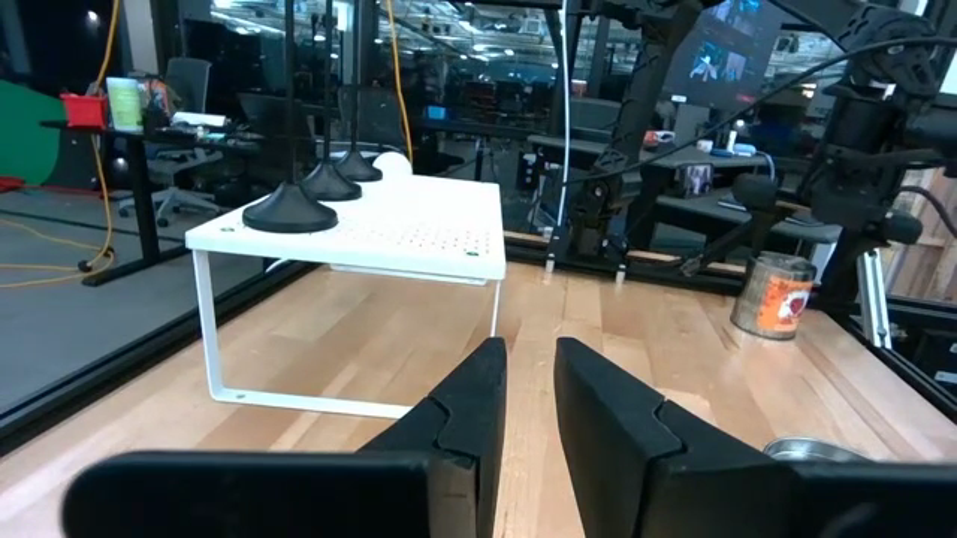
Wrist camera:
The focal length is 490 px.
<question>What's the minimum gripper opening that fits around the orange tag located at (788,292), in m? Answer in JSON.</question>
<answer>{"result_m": 0.048}</answer>
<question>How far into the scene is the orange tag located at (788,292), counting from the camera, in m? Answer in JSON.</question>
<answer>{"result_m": 0.565}</answer>
